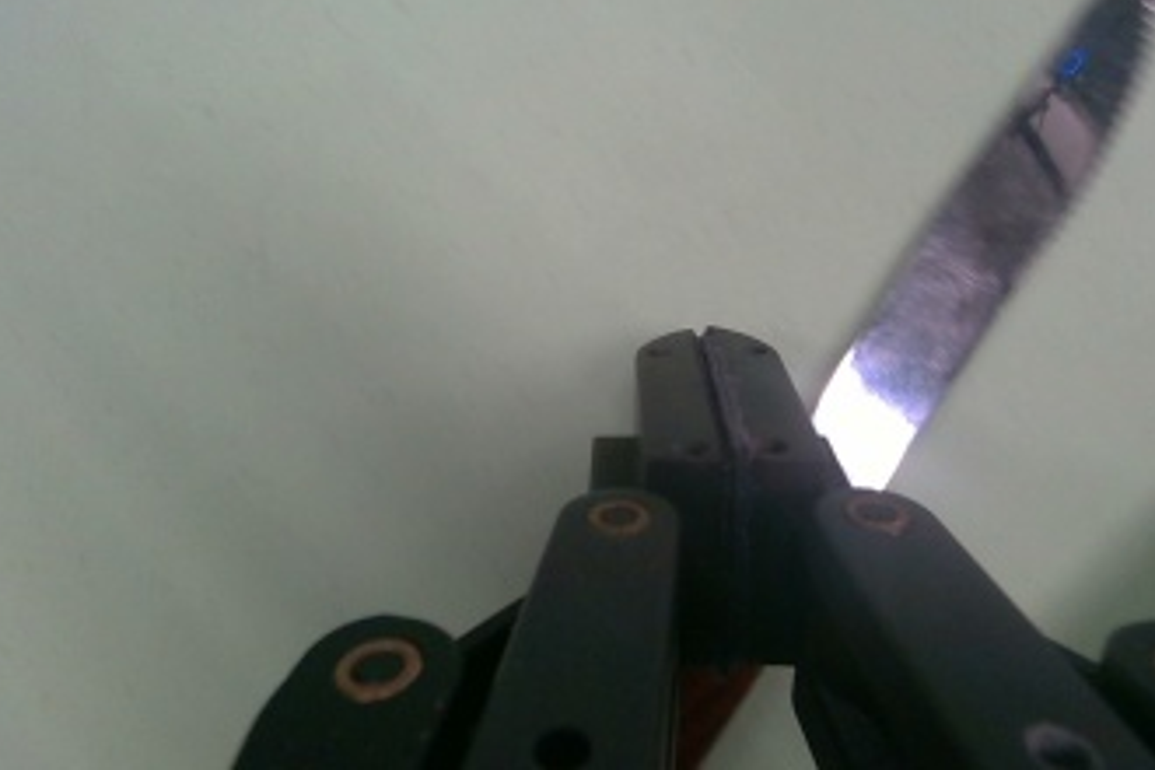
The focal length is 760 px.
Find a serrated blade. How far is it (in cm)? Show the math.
Location: (999, 218)
Opposite edges: (956, 185), (1044, 244)
Apparent span = √((1044 − 956)² + (244 − 185)²) = 106 px
Real span ≈ 1.5 cm
Depth = focal length × real span / apparent span = 760 × 1.5 / 106 = 10.8 cm
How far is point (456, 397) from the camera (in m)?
0.12
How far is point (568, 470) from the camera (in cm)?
11.3
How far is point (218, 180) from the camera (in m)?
0.12
